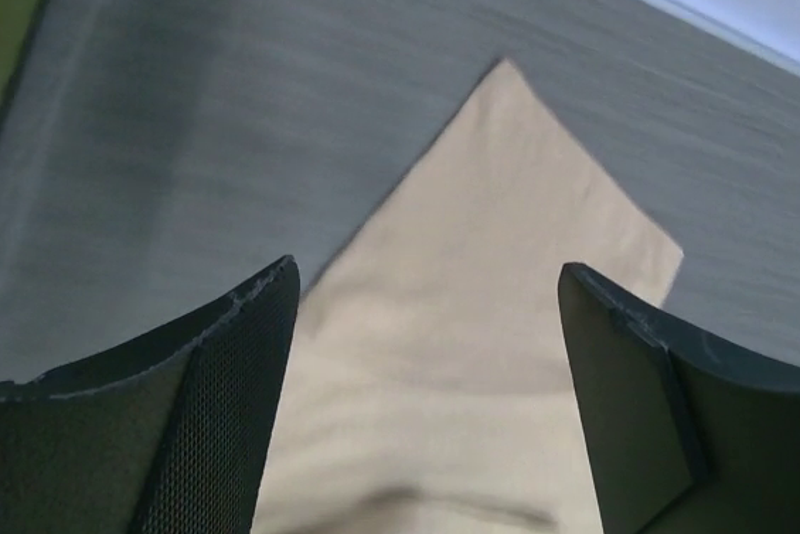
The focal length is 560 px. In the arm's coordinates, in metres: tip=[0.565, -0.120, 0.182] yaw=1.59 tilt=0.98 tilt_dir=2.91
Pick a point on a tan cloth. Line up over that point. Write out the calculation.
Tan cloth: at (426, 425)
Going straight down, the gripper lands at: (332, 251)
Error right in the picture ≈ 0.055 m
Error up in the picture ≈ -0.099 m
Picture right, in the arm's axes = (cos(yaw), sin(yaw)) = (cos(1.59), sin(1.59)) = (-0.019, 1.000)
Picture up, in the arm's axes = (-sin(yaw), cos(yaw)) = (-1.000, -0.019)
Move = error right · picture right + error up · picture up = 0.055 · (-0.019, 1.000) + (-0.099) · (-1.000, -0.019) = (0.098, 0.057) m
Goal = tip + move = (0.565, -0.120) + (0.098, 0.057) = (0.663, -0.063) m
Distance to move = √(0.098² + 0.057²) = 0.113 m
Lined up already (within 0.02 m)? 0.113 ≥ 0.02, so no
